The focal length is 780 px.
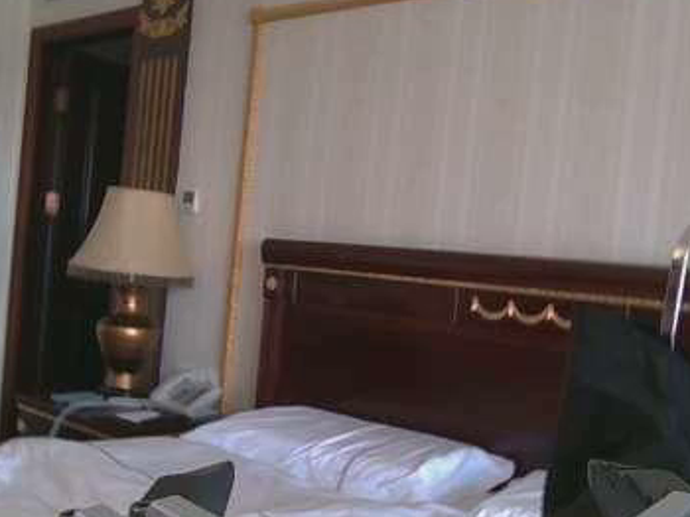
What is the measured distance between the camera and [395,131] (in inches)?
94.75

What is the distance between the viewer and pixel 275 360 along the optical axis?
8.420 ft

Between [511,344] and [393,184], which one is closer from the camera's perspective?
[511,344]

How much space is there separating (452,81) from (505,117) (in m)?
0.216

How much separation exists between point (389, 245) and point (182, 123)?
3.656 ft

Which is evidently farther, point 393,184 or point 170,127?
point 170,127

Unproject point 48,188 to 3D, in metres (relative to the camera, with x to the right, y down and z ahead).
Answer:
(-1.423, -0.333, 3.802)

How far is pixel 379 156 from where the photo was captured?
95.97 inches

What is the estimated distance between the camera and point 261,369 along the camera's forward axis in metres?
2.587

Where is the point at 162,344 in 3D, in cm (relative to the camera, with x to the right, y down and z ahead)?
(-70.6, 33.7, 303.8)

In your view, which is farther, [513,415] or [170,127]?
[170,127]

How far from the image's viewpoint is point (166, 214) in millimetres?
2751

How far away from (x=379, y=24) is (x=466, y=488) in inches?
56.86

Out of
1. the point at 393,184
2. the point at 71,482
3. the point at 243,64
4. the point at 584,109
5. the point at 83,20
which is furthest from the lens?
the point at 83,20

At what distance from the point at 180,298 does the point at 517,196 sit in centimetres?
143.4

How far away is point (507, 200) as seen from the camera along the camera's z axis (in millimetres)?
2148

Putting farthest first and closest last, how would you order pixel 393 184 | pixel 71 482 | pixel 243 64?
pixel 243 64
pixel 393 184
pixel 71 482

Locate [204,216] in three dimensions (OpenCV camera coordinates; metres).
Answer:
(-0.522, -0.155, 2.935)

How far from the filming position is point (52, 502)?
5.132 ft

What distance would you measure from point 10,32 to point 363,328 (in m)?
2.493

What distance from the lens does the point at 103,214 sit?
2763 millimetres

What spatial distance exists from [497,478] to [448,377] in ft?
1.065

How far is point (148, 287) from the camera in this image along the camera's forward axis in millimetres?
2844
